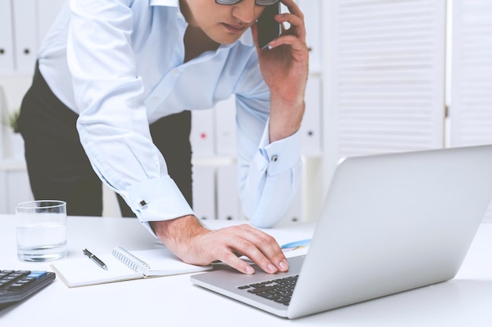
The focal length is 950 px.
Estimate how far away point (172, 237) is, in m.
1.509
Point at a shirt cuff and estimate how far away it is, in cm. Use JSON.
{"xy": [157, 201], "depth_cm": 153.7}
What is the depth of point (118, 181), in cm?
156.2
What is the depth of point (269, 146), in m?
1.811
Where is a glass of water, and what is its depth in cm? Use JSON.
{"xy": [42, 230], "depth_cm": 152.1}
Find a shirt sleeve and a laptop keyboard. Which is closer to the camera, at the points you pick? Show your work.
Shirt sleeve: at (264, 156), depth ≈ 183.7 cm
Laptop keyboard: at (273, 289), depth ≈ 129.3 cm
Depths: 129.3 < 183.7
Closer: laptop keyboard
